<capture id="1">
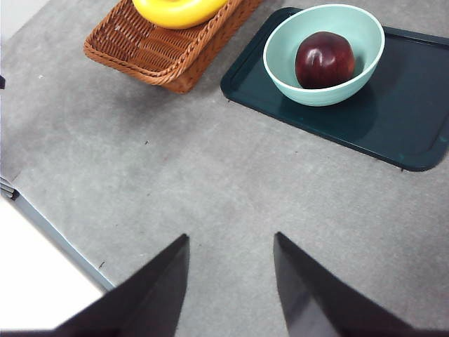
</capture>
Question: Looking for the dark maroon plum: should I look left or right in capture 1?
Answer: Right

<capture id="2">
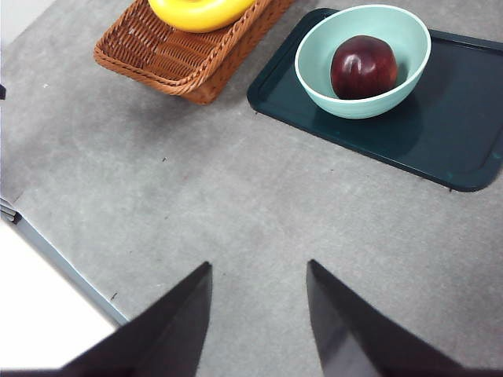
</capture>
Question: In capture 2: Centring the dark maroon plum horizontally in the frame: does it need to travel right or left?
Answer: Left

